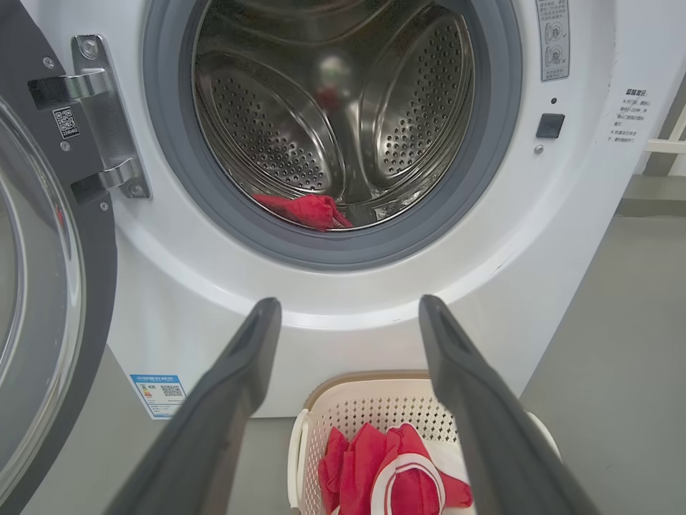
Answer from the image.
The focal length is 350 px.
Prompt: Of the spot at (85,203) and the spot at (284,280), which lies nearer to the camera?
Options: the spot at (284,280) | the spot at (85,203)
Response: the spot at (85,203)

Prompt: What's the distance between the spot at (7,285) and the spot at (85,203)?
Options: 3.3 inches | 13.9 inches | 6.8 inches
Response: 3.3 inches

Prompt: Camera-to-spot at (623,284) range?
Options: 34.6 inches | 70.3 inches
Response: 34.6 inches

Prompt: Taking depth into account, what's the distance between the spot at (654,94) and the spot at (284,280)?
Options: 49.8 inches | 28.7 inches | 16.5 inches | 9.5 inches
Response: 16.5 inches

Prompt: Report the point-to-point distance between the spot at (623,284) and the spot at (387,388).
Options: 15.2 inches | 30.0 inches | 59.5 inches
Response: 30.0 inches

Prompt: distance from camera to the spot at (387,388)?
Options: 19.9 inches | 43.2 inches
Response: 19.9 inches

